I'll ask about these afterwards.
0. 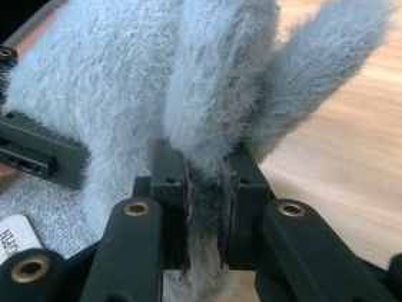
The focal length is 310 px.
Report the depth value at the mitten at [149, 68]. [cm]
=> 8.7
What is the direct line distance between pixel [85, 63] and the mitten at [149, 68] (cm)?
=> 3.2
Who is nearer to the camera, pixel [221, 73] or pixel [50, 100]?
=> pixel [221, 73]
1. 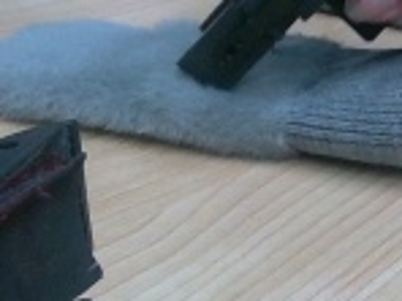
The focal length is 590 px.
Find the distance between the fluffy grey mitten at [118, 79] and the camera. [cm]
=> 26.4
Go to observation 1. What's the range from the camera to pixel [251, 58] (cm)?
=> 24.0
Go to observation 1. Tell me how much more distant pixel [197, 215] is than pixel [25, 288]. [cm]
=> 13.6
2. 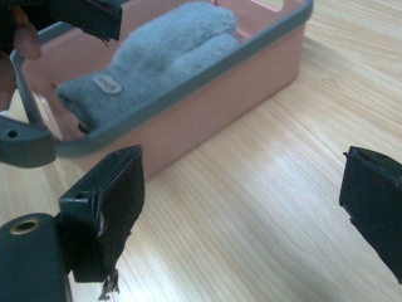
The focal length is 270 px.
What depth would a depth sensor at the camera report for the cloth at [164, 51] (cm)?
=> 26.7
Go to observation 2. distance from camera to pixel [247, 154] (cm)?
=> 26.0
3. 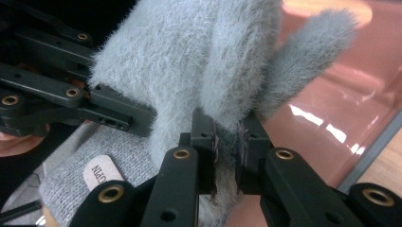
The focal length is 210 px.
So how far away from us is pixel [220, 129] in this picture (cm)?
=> 8.7
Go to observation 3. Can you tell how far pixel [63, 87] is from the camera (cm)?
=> 9.8
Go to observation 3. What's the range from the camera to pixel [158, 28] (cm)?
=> 10.2
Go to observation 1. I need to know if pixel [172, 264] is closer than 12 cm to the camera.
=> No
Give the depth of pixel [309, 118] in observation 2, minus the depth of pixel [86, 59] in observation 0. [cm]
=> 16.4
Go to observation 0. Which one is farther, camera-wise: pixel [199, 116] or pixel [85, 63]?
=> pixel [85, 63]
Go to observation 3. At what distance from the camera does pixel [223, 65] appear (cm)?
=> 7.8
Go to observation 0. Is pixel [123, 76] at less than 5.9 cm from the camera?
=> No
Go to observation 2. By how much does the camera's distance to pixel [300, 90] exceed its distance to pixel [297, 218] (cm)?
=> 7.6
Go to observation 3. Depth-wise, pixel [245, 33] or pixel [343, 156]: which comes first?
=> pixel [245, 33]
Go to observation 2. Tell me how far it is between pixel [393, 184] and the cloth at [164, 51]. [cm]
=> 24.0
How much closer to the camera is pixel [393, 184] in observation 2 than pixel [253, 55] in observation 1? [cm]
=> 16.8
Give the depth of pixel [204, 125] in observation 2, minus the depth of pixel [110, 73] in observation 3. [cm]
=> 14.8
